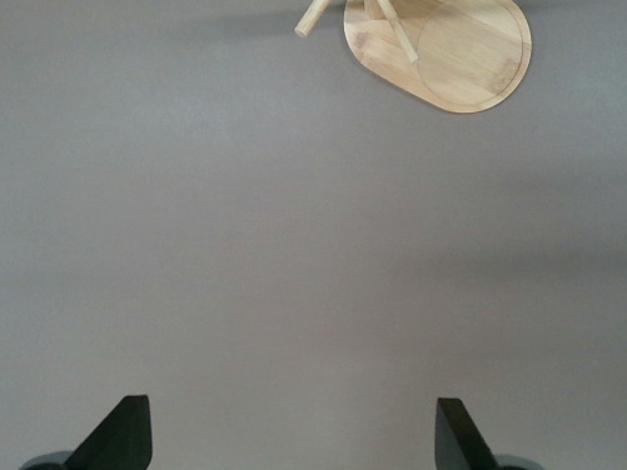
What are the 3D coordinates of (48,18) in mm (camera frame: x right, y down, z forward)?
(-335, -274, 619)

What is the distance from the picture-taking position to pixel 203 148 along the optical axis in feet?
2.052

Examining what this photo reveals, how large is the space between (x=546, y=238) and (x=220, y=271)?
0.419 meters

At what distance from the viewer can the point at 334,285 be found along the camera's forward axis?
2.095 ft

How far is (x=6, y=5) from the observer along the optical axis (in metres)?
0.623

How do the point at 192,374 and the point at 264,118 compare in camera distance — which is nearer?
the point at 264,118

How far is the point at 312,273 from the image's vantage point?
639mm

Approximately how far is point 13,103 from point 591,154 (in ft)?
2.411

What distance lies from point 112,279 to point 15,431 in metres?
0.316

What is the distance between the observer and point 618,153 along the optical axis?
1.840ft

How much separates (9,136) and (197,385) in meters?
0.426

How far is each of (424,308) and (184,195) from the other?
13.67 inches

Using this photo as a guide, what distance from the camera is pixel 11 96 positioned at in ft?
2.119

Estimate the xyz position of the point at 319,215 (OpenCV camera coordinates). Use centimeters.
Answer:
(0.8, -2.5, 62.3)

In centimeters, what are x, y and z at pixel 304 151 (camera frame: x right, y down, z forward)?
(-1.1, -10.4, 60.9)

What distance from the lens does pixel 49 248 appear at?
0.683m

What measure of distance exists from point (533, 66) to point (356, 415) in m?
0.502

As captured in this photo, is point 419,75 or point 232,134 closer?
point 419,75

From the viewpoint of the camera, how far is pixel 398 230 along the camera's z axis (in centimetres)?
61.3

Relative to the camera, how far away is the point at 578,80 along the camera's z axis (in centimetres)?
55.1

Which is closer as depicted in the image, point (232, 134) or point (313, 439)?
point (232, 134)
